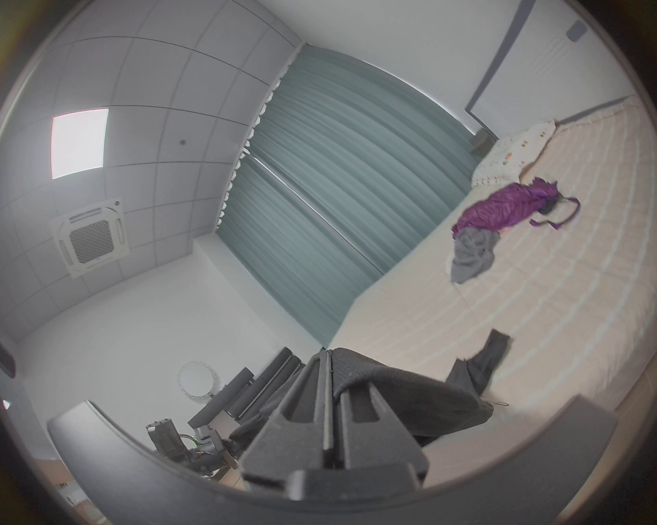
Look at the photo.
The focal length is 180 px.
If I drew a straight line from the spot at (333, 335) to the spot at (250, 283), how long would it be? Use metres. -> 1.574 metres
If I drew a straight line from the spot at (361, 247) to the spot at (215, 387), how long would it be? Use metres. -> 2.580 metres
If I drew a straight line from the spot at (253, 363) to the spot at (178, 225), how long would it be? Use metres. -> 2.349 metres
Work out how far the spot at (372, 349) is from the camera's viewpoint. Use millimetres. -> 699 millimetres
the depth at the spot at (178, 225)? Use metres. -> 2.138 metres
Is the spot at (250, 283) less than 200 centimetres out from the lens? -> no
